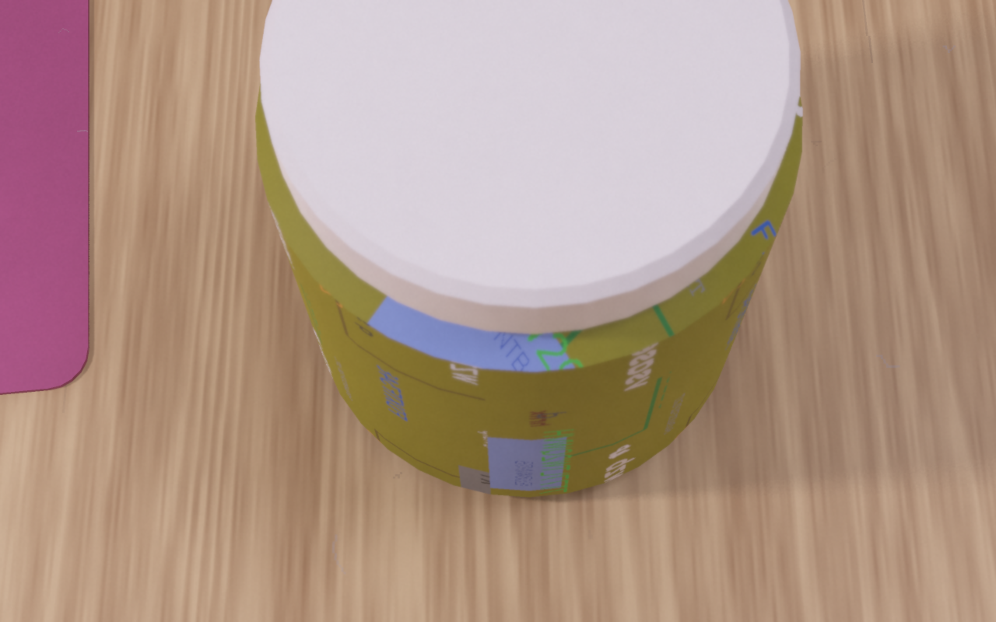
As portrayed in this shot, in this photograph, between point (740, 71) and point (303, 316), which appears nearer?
point (740, 71)

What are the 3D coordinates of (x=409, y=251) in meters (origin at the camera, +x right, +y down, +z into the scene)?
(-0.013, -0.009, 0.216)

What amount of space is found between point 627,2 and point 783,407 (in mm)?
117

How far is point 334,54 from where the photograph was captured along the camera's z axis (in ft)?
0.74

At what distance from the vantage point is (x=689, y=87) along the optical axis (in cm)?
22.5

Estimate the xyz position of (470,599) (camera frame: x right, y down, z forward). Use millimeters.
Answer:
(-6, 58, 303)

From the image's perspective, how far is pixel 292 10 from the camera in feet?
0.76

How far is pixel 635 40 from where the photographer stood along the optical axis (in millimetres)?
228

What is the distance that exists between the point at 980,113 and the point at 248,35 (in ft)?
0.55

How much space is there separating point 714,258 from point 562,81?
0.04m

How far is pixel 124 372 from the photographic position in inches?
12.62

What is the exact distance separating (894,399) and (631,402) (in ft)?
0.28

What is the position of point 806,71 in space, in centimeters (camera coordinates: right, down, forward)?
(7.1, -5.5, 34.5)

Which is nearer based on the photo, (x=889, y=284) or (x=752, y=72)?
(x=752, y=72)

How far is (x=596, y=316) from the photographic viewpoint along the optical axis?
221 mm

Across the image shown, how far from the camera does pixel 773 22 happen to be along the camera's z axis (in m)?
0.23

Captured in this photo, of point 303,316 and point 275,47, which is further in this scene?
point 303,316

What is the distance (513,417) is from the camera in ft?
0.83

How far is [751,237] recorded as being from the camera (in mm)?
235

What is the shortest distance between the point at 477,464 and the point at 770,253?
0.09m

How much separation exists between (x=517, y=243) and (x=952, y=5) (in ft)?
0.59
